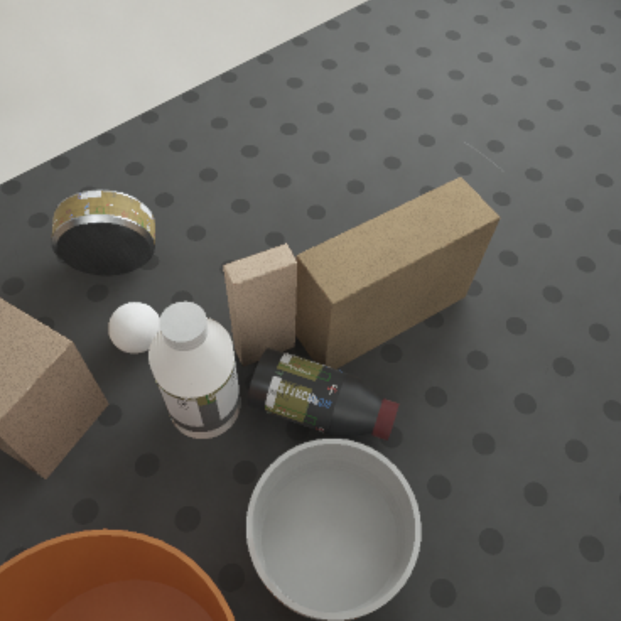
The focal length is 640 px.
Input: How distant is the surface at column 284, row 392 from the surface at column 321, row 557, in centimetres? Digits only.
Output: 12
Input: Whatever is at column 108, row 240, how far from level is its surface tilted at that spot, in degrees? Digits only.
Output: 90
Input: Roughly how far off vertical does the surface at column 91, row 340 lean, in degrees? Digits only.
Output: 90
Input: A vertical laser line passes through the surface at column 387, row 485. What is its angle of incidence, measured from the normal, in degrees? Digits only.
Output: 82
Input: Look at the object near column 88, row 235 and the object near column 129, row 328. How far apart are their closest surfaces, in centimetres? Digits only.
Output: 5
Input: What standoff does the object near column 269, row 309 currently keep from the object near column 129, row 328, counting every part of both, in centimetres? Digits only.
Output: 6
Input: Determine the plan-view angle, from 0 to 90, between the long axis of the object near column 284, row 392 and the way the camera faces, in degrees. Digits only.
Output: 74
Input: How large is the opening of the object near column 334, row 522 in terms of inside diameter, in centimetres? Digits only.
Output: 11
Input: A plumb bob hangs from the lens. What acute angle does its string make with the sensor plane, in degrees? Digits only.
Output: 59
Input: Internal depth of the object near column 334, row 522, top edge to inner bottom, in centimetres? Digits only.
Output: 5
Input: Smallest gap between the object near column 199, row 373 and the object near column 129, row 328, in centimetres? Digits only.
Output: 4
